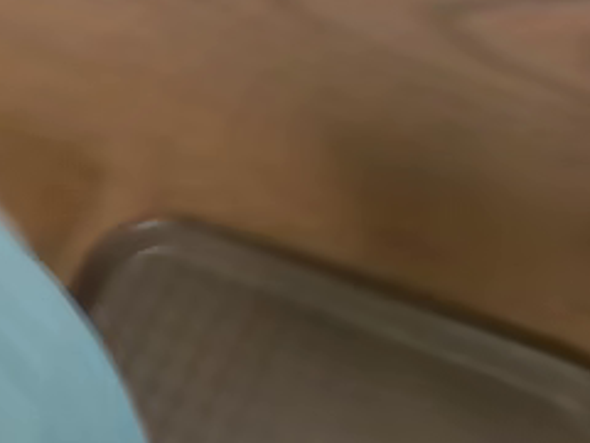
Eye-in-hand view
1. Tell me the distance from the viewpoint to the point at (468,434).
Looks like 40.7 centimeters.
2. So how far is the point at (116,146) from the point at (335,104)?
My estimate is 13.9 centimeters.
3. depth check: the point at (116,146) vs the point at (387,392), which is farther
The point at (116,146) sits farther back.
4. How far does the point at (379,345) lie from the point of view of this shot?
43.1 centimeters from the camera.
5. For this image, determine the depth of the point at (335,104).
The camera is 50.4 centimeters from the point at (335,104).
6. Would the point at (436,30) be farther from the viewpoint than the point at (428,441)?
yes
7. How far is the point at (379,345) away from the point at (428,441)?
Best guess: 5.4 centimeters.
